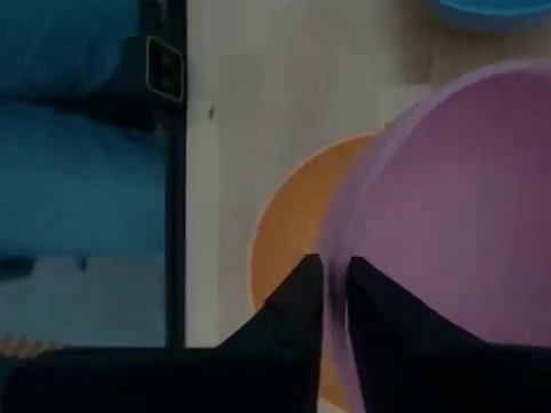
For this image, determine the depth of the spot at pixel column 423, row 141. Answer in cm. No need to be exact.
About 12 centimetres from the camera.

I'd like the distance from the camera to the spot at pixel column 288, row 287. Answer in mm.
That's 81 millimetres.

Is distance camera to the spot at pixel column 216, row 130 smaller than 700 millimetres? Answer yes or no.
Yes.

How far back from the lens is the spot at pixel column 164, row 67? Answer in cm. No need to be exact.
The camera is 30 centimetres from the spot at pixel column 164, row 67.

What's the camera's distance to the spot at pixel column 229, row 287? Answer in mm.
Its depth is about 316 millimetres.

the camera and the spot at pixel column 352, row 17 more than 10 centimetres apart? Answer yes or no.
Yes.

